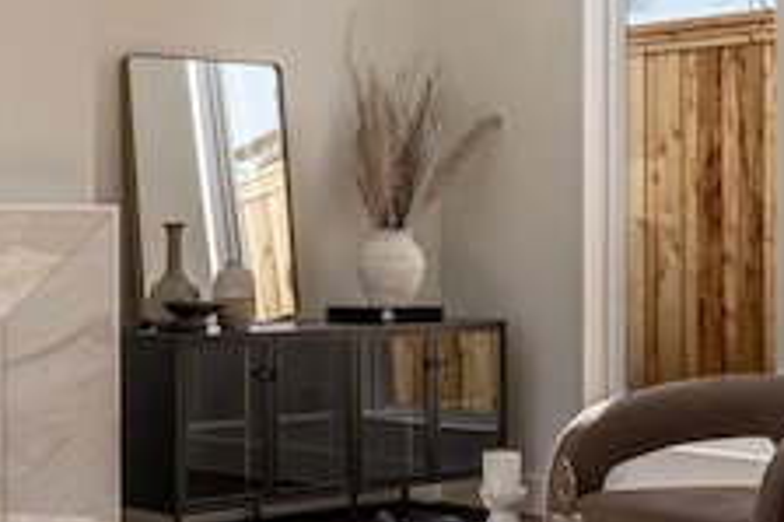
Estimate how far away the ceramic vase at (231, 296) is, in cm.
637.5
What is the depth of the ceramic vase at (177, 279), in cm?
635.9
